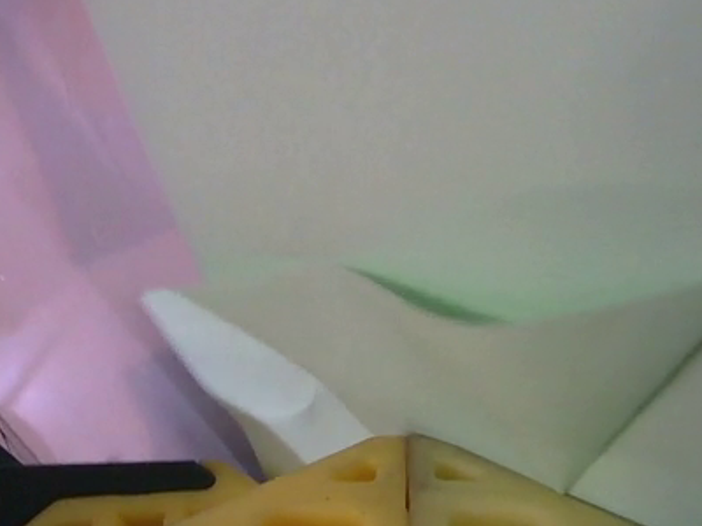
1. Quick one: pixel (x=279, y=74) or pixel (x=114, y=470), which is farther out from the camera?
pixel (x=114, y=470)
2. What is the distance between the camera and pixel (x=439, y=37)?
Maybe 5.8 cm.
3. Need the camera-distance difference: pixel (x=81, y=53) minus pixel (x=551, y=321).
Roughly 6.5 cm.
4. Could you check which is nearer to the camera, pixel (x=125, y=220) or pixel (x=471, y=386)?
Going with pixel (x=471, y=386).
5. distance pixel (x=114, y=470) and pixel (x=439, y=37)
About 10.0 cm, straight-line.
